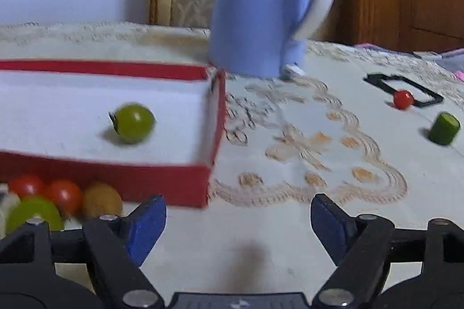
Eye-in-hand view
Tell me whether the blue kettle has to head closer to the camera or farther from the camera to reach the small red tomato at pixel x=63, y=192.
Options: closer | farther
closer
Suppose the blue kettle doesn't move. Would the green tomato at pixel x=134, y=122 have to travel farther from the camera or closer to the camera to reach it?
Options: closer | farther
farther
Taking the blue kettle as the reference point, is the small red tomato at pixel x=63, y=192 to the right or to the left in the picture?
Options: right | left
left
